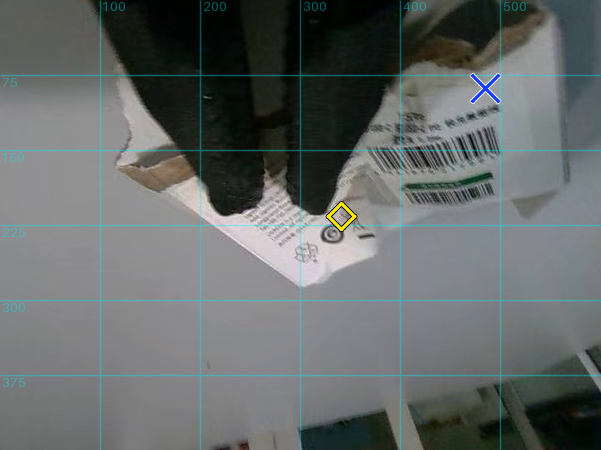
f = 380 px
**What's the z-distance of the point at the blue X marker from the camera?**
about 85 mm

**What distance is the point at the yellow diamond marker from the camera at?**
about 139 mm

